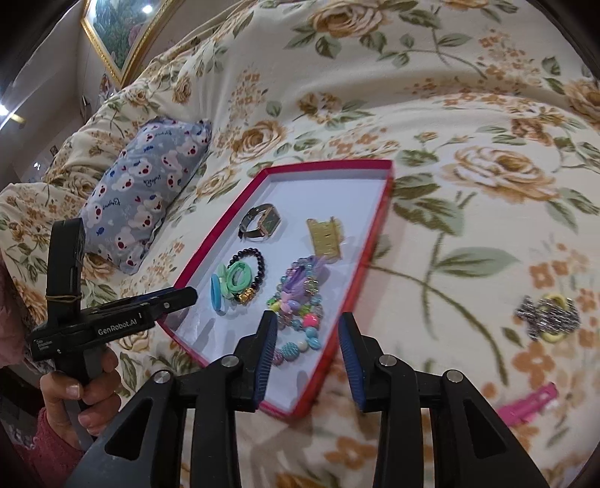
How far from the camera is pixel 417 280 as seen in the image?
0.576ft

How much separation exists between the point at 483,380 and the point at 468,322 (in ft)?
0.152

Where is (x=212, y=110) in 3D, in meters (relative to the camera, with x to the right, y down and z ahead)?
(-0.301, -0.476, 0.598)

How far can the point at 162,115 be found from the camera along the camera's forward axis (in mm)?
638

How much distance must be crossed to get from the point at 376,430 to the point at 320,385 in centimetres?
5.5

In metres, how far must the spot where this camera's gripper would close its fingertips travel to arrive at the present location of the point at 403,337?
0.077

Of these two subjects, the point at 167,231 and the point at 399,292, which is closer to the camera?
the point at 399,292

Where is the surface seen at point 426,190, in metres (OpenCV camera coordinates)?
(0.141, -0.077, 0.232)

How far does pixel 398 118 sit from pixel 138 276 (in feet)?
2.198

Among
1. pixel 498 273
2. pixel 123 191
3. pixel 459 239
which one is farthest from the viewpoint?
pixel 123 191

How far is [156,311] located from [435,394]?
0.194 metres

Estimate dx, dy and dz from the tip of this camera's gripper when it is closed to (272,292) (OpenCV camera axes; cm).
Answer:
(-3.4, -0.1, 10.2)

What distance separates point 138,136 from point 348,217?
2.514 ft

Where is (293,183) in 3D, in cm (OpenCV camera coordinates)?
(-1.8, -11.5, 34.7)

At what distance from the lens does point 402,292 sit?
0.175 m

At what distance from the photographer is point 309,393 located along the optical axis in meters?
0.138

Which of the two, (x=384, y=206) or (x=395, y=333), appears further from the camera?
(x=384, y=206)

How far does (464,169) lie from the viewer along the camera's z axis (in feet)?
0.711

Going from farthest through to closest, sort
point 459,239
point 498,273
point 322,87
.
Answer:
1. point 322,87
2. point 459,239
3. point 498,273

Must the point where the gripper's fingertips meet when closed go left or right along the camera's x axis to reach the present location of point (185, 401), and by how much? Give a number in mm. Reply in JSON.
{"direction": "left", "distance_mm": 42}

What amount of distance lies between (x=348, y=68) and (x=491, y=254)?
45.5 centimetres

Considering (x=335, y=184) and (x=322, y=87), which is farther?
(x=322, y=87)

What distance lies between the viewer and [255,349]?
0.285ft

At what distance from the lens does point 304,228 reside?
27.2cm

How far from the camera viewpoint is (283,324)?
19.9 centimetres

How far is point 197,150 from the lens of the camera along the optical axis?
0.644 m

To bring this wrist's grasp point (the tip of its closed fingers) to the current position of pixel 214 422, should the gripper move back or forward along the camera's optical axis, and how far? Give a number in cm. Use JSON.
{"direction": "back", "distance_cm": 8.1}
